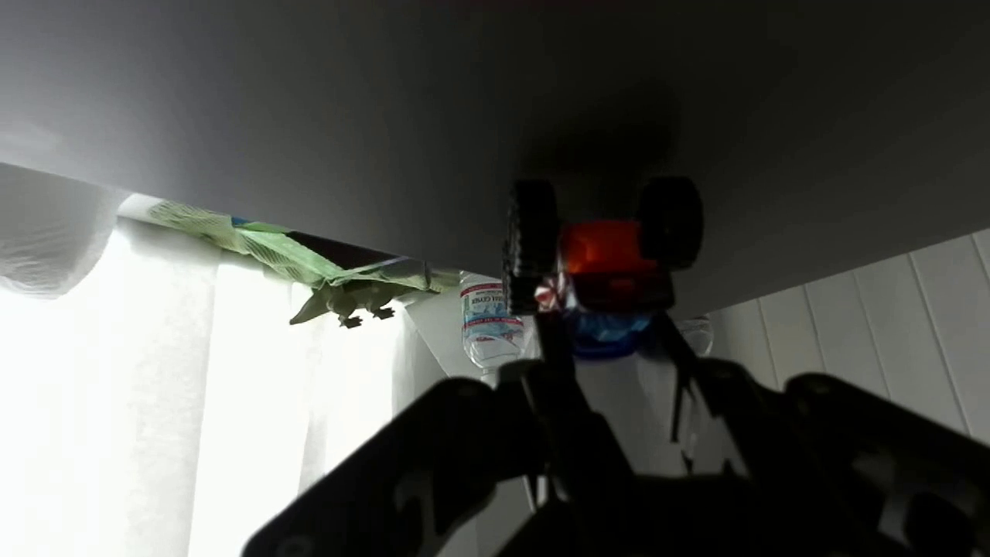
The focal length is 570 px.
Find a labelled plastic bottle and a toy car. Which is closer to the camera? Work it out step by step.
Labelled plastic bottle: at (493, 331), depth ~ 56.6 cm
Toy car: at (585, 269), depth ~ 13.4 cm
Depths: 13.4 < 56.6
Closer: toy car
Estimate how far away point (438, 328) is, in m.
0.636
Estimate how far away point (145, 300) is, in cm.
61.9
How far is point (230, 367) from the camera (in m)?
0.673
